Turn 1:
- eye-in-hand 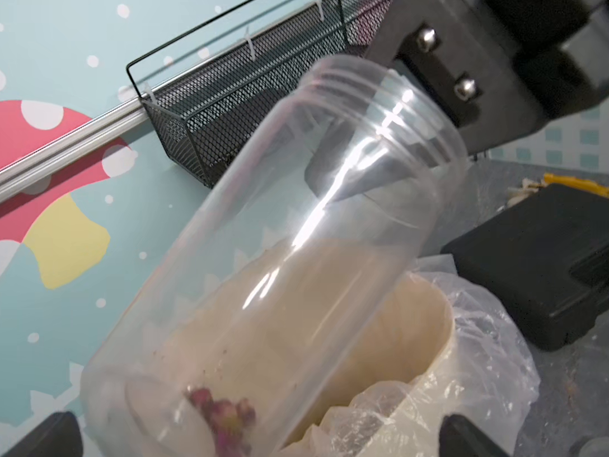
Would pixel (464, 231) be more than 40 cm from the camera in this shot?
yep
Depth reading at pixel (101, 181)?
approximately 50.1 cm
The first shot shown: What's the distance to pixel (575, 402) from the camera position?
approximately 45.8 cm
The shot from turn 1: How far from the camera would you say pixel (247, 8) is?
approximately 57.1 cm
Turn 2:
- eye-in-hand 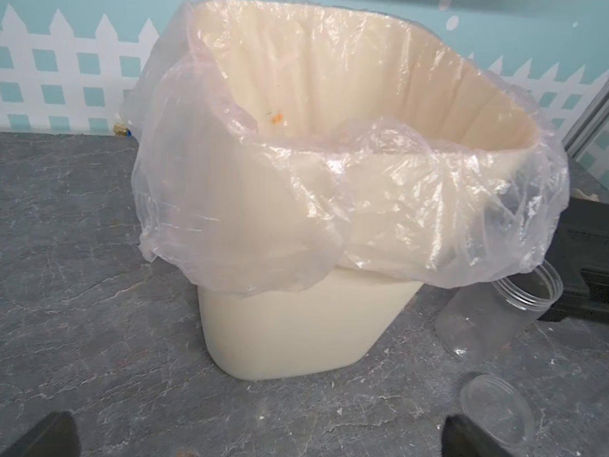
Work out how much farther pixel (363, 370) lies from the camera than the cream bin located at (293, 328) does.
approximately 11.7 cm
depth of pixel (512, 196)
approximately 21.6 cm
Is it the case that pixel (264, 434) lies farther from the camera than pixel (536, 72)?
nope
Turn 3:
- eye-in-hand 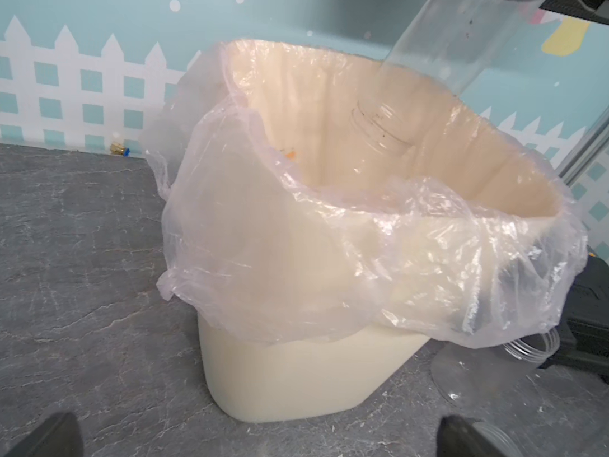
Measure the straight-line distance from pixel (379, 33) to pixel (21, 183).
approximately 55.8 cm
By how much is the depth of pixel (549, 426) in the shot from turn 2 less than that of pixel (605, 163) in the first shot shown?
37.0 cm
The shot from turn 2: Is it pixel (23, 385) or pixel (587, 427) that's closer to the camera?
pixel (23, 385)
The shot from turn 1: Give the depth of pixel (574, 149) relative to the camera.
approximately 81.9 cm
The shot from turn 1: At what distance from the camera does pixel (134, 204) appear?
approximately 53.5 cm
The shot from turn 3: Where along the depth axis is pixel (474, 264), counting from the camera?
approximately 20.0 cm
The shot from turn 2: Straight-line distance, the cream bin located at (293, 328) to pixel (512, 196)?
approximately 16.5 cm
